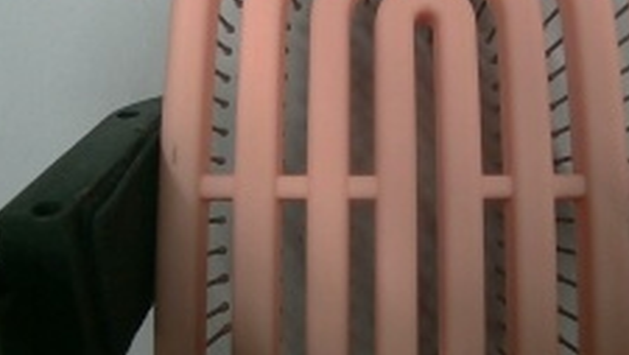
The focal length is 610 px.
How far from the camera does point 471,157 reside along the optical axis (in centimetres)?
7.4

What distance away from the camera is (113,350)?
7.3 centimetres

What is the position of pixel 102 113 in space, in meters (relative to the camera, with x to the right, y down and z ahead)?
(-0.040, -0.013, 0.120)

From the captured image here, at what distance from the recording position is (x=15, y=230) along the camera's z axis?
0.216 ft

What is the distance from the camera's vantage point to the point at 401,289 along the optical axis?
7.5 centimetres

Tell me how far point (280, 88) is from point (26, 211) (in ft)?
0.108

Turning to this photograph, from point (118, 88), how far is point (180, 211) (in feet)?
0.161

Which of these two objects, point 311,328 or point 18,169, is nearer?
point 311,328

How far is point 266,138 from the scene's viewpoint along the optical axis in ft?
0.260

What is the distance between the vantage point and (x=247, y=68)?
0.080 meters

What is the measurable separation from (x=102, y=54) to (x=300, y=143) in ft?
0.151

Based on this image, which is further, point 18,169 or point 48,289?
point 18,169

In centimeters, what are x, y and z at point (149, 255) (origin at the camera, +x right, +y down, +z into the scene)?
(-2.1, 1.0, 8.1)

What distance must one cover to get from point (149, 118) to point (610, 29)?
0.063m

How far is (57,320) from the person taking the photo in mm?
69

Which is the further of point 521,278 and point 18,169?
point 18,169

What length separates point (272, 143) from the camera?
0.079 metres

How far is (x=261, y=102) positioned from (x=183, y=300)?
0.088 ft

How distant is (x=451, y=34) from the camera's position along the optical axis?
0.248 feet

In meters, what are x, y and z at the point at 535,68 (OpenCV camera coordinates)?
(0.028, -0.014, 0.074)

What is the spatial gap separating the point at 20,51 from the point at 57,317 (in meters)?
0.072
